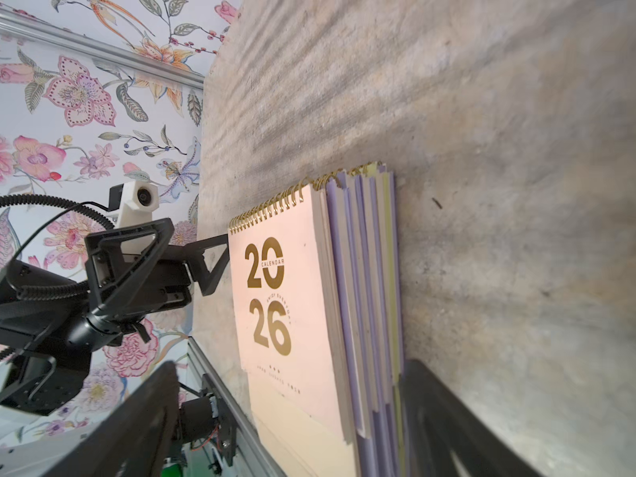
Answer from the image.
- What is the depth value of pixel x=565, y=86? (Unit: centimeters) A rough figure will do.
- Estimated at 14 cm.
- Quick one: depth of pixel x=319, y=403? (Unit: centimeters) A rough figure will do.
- I'd say 17 cm.
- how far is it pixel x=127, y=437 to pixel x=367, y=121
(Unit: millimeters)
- Looks like 238 mm.
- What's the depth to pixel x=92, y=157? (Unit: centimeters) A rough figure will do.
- Around 63 cm.
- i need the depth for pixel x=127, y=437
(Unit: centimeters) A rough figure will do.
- Approximately 6 cm.
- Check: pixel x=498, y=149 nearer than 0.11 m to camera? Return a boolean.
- false
